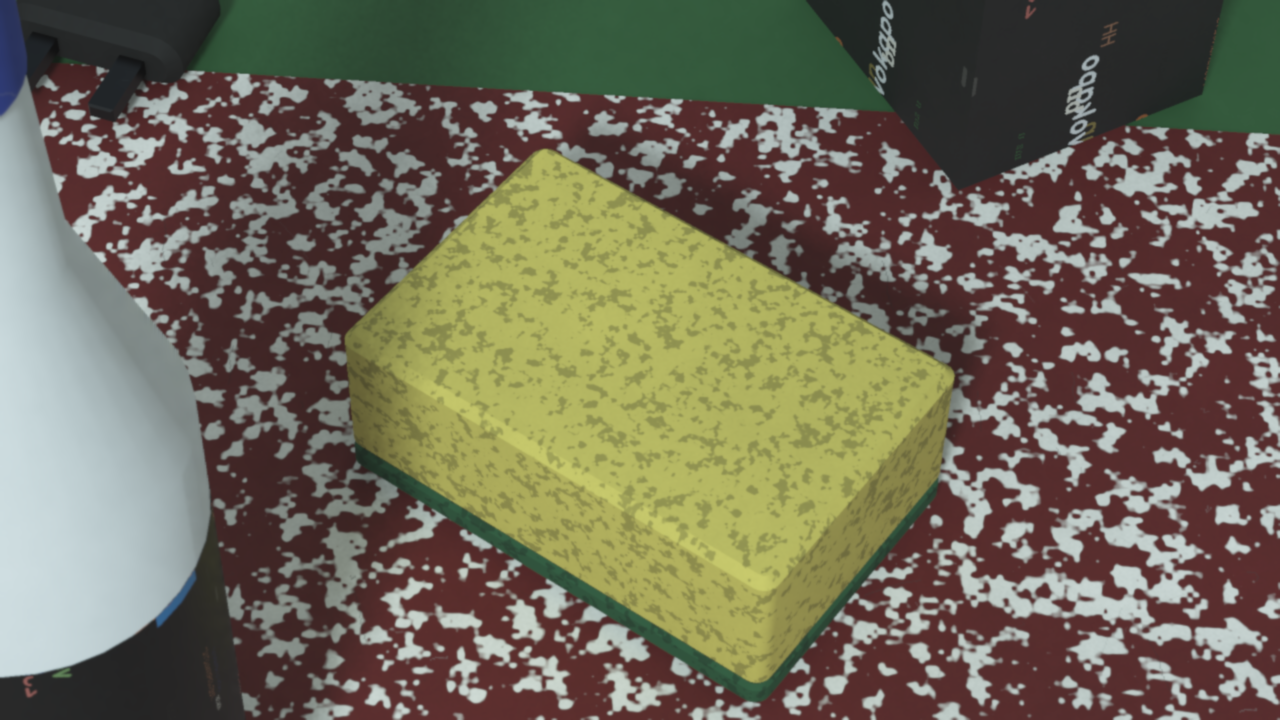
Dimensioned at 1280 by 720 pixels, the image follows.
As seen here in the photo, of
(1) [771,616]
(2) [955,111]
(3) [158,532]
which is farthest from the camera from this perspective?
(2) [955,111]

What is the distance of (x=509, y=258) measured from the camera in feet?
2.009

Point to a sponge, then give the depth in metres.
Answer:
(649, 419), 0.586 metres

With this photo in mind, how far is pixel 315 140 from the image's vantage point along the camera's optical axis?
0.689m

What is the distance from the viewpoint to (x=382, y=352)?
1.956ft

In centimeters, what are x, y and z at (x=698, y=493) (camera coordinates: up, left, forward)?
(-2.5, -1.1, 57.5)

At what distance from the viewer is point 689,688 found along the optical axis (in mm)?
596

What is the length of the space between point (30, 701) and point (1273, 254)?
0.322 meters

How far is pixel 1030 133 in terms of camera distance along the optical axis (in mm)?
679

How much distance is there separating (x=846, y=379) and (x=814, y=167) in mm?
104

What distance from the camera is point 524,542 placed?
60.7cm

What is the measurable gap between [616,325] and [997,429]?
91 millimetres

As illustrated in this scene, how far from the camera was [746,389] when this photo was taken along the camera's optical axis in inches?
23.29

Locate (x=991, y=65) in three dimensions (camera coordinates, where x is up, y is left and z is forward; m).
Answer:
(0.064, -0.076, 0.653)

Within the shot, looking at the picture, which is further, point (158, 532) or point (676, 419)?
point (676, 419)

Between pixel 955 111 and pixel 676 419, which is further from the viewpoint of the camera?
pixel 955 111

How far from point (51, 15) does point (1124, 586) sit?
0.276 meters

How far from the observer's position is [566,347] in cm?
59.8
